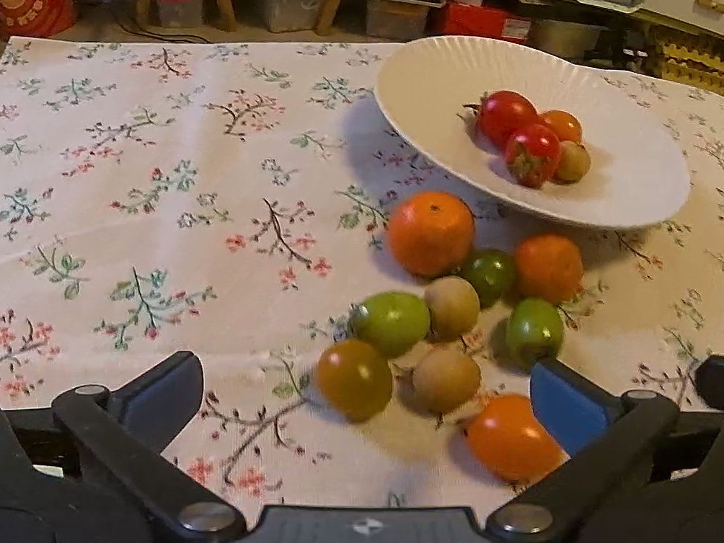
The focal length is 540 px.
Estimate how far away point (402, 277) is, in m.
0.266
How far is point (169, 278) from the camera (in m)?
0.246
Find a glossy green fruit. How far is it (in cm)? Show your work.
Pixel: (392, 321)
Edges: (376, 294), (406, 351)
Span in pixels = √((406 - 376)² + (351 - 294)²) = 64 px
Physical span ≈ 2.7 cm
Distance = focal length × physical span / span in pixels = 540 × 2.7 / 64 = 22.8 cm
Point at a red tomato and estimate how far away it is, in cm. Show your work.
Pixel: (533, 152)
Edges: (516, 131), (552, 177)
Span in pixels = √((552 - 516)² + (177 - 131)²) = 58 px
Physical span ≈ 3.5 cm
Distance = focal length × physical span / span in pixels = 540 × 3.5 / 58 = 32.6 cm
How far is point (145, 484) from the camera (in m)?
0.066
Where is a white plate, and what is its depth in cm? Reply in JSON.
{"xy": [637, 184], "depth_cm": 31.1}
